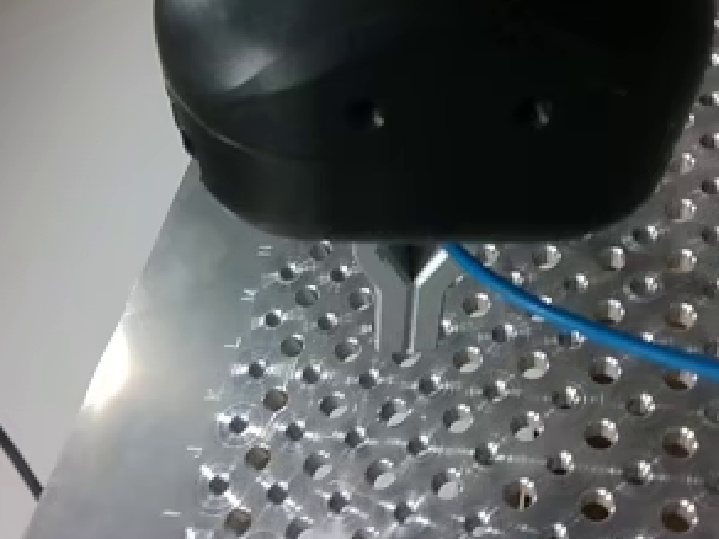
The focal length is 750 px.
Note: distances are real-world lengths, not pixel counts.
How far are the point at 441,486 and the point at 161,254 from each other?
0.150m

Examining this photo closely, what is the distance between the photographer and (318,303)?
26.5 cm

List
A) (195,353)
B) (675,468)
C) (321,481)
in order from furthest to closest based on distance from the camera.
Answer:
(195,353) → (321,481) → (675,468)

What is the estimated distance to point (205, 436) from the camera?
0.245 metres

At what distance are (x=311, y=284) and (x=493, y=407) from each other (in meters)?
0.083

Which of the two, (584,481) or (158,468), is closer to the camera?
(584,481)

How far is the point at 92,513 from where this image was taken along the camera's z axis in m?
0.240

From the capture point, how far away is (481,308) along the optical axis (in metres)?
0.247

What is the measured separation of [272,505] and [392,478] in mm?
38

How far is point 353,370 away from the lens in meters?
0.246

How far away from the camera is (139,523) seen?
9.19 inches

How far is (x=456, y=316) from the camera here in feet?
0.810

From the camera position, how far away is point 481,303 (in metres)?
0.248

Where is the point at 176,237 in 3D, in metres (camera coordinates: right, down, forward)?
(-0.074, -0.013, 0.303)

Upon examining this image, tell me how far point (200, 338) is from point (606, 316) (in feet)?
0.458

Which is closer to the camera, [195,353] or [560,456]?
[560,456]

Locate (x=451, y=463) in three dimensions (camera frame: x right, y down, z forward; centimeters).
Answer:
(2.7, 5.7, 21.8)

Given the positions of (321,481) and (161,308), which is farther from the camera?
(161,308)

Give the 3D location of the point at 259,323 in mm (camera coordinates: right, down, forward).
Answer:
(-36, 19, 267)

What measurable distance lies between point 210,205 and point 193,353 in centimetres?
7.1

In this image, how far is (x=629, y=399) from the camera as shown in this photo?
21.6cm

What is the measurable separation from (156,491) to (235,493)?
0.091 ft

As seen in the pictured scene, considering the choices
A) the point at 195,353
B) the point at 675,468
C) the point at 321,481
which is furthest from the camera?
the point at 195,353
